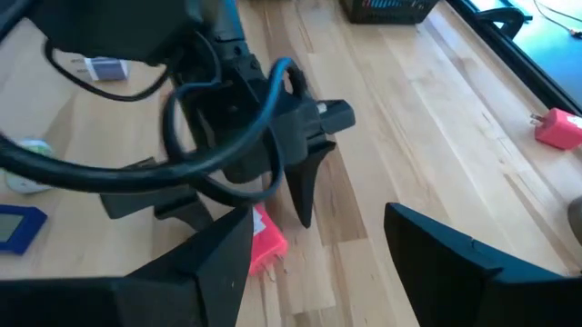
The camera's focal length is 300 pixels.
How much further from the camera does the point at (527,60) appear to be than the block near (265,243), in cm?
Answer:
22.3
The point at (89,61) further away than the point at (190,211)?
Answer:
yes
closer to camera: the point at (529,196) or the point at (122,250)?
Answer:
point at (122,250)
Judging from the image, how far is the block near (265,243) from the point at (55,154), in cm?
Answer:
22.5
How far away does the point at (55,154) sit from the point where this was shot, in cm?
Answer:
27.9
What's the distance from my viewpoint to the point at (563,22), in cm?
Answer:
248.0
